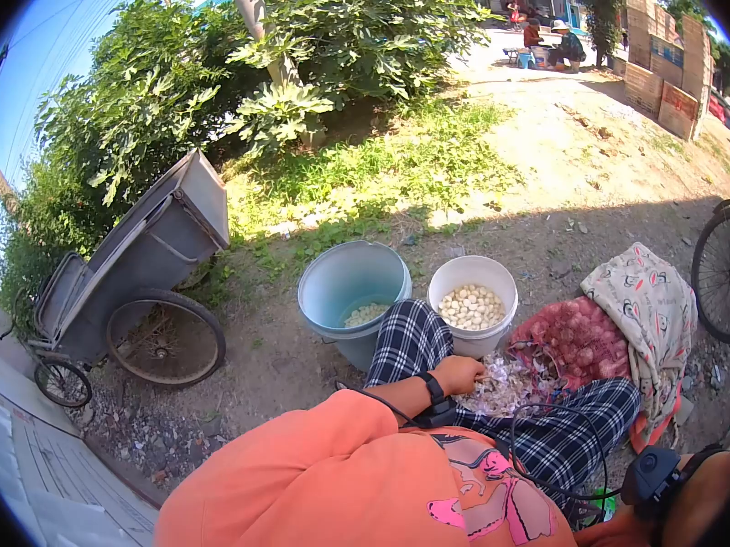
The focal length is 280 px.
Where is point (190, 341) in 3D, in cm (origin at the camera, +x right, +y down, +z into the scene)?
(-93.6, 36.5, 126.6)

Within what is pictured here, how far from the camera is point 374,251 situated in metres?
0.88

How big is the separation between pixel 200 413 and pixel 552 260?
163.0cm

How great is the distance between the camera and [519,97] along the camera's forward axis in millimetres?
1885

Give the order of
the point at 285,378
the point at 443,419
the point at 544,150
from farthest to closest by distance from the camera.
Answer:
the point at 544,150
the point at 285,378
the point at 443,419

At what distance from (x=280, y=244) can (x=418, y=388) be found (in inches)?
49.27

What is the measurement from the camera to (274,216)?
1669 mm

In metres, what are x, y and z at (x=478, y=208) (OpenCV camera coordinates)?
(0.557, -0.321, 1.283)

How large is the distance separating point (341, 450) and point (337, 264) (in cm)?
62.1

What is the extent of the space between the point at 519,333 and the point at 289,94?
1.63 m

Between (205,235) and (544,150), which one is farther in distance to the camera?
(544,150)

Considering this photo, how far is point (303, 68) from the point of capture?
83.23 inches

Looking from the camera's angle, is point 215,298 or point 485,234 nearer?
point 485,234

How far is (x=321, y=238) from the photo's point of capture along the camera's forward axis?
140.5 cm

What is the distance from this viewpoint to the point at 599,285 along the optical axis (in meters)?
0.69

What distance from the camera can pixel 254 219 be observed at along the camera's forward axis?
67.40 inches

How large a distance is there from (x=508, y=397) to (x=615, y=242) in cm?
89.1

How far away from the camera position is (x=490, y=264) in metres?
0.76

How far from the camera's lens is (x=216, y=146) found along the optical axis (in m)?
2.75

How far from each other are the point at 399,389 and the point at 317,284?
45.3cm

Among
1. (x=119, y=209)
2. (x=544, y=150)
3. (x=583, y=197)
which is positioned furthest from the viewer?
(x=119, y=209)

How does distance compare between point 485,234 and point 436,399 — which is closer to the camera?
point 436,399

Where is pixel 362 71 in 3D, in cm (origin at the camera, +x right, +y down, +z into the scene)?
(-2.3, -138.4, 156.1)
